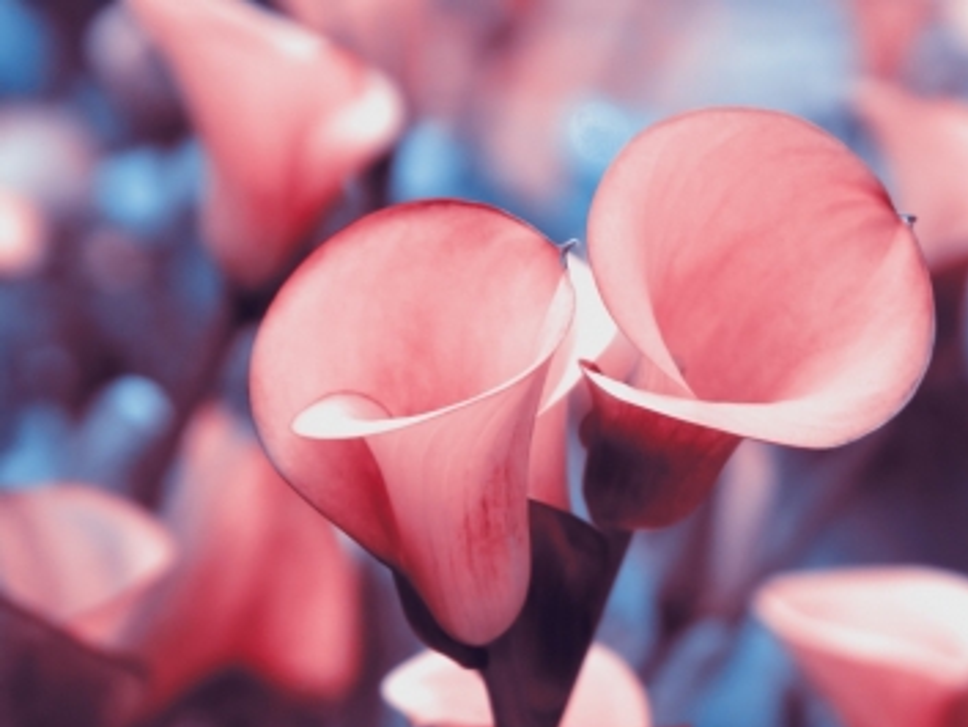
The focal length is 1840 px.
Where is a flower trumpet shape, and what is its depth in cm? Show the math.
Position in the image: (420, 393)
Opposite edges: (404, 207), (453, 635)
Size in the image = sqrt((453 - 404)**2 + (635 - 207)**2) = 431 px
Real size ~ 9.5 cm
Depth = focal length * real size / size in the image = 1840 * 9.5 / 431 = 40.6 cm
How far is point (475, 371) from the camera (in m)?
0.43
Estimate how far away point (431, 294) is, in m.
0.41
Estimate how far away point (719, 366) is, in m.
0.46
